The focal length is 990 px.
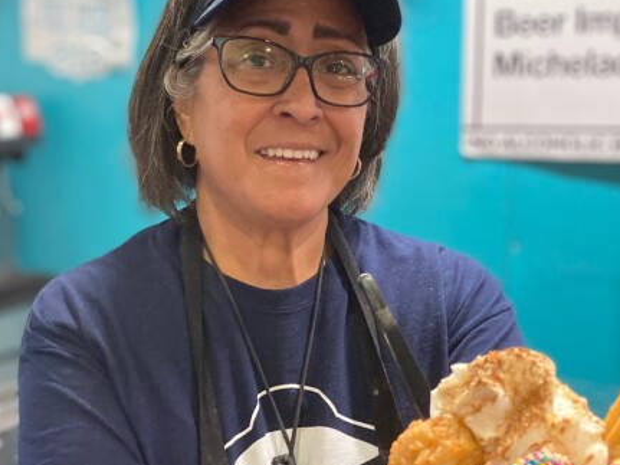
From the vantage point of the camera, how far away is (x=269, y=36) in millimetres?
720

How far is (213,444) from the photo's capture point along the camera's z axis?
2.45 feet

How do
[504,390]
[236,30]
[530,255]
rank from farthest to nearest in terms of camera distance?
1. [530,255]
2. [236,30]
3. [504,390]

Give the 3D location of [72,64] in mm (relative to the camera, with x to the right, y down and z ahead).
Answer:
(-366, -257, 1543)

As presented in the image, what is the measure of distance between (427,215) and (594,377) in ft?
3.22

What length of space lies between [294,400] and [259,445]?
44 mm

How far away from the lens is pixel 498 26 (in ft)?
5.75

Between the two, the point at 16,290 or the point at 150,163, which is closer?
the point at 150,163

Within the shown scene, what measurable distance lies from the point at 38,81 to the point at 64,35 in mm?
330

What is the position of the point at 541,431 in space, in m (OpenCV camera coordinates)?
(0.14, 0.12, 0.58)

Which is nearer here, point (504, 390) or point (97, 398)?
point (504, 390)

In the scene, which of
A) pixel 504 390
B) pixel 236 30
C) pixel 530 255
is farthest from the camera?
pixel 530 255

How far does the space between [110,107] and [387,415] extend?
87 cm

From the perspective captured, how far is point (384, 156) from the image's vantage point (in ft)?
2.81

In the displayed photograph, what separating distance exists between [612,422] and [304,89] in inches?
12.1

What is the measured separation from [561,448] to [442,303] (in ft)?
0.75

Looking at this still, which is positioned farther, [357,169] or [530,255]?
[530,255]

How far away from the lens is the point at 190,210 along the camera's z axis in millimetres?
811

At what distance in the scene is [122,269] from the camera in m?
0.79

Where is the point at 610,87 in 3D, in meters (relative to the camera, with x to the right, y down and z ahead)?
(0.54, -0.26, 1.81)

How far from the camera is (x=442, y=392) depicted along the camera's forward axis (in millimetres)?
608

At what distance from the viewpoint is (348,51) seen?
73cm

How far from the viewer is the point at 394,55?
2.61ft
